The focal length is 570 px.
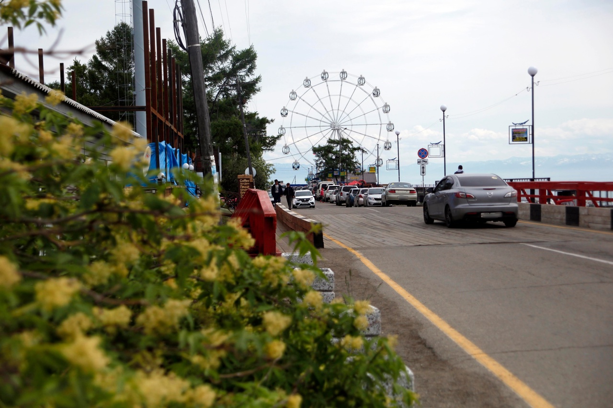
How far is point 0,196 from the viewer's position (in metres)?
1.55

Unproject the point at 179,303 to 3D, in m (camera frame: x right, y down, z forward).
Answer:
(-0.38, 0.30, 1.71)

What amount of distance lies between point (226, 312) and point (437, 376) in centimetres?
263

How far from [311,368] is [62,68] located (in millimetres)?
21699

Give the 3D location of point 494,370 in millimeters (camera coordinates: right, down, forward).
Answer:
(1545, 1370, 4672)

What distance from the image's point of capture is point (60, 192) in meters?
2.54

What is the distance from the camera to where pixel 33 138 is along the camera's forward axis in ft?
8.63

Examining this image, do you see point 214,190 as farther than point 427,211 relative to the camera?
No

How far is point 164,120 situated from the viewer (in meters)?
21.8

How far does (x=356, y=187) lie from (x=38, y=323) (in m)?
55.9

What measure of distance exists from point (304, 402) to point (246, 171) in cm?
3419

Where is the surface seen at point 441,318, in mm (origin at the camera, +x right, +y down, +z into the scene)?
(1515, 1291, 6387)

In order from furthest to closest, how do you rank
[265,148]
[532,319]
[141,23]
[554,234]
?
[265,148] → [141,23] → [554,234] → [532,319]

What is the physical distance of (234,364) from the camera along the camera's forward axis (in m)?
2.31

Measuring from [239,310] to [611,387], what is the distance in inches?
126

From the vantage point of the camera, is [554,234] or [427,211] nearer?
[554,234]

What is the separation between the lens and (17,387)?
1327mm

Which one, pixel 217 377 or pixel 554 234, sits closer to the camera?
pixel 217 377

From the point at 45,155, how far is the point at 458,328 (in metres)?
4.95

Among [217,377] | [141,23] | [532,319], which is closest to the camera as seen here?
[217,377]

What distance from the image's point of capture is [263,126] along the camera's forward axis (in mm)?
63656

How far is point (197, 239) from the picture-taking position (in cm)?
219

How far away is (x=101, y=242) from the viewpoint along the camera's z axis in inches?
79.2
